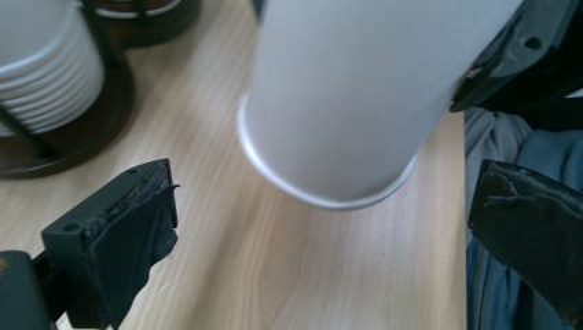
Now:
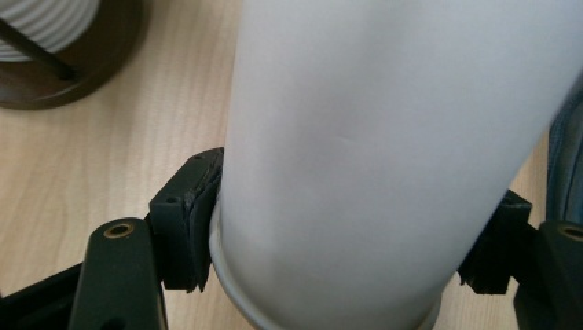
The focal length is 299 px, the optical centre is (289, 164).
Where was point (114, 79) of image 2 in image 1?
[89, 162]
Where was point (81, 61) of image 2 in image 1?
[64, 144]
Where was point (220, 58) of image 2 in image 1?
[191, 157]
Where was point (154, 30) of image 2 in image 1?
[137, 126]
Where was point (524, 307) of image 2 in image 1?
on the gripper
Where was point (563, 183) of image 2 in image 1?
[474, 302]
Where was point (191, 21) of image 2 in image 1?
[172, 123]
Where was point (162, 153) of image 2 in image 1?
hidden
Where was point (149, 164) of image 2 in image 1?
hidden
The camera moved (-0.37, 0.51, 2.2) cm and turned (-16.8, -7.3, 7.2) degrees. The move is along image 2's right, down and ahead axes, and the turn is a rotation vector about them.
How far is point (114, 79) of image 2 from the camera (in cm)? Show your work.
Same point in image 1: (89, 162)
Lens distortion: small
With the camera's turn undone = (89, 162) rotated by (16.8, 7.3, -7.2) degrees = (131, 98)
Shift in y = 98 − 79 = 19 px
Pixels from centre = 98 − 164 = -66 px
Depth = (focal length × move down − pixels from centre × move ahead) / shift = (299 × 0.51 − (-66) × 2.2) / 19 = (152.49 − (-145.2)) / 19 = 297.69 / 19 = 15.7 cm
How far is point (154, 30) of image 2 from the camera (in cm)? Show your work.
Same point in image 1: (137, 126)
Lens distortion: small
With the camera's turn undone = (137, 126) rotated by (16.8, 7.3, -7.2) degrees = (164, 54)
Shift in y = 54 − 30 = 24 px
Pixels from centre = 54 − 164 = -110 px
Depth = (focal length × move down − pixels from centre × move ahead) / shift = (299 × 0.51 − (-110) × 2.2) / 24 = (152.49 − (-242)) / 24 = 394.49 / 24 = 16.4 cm
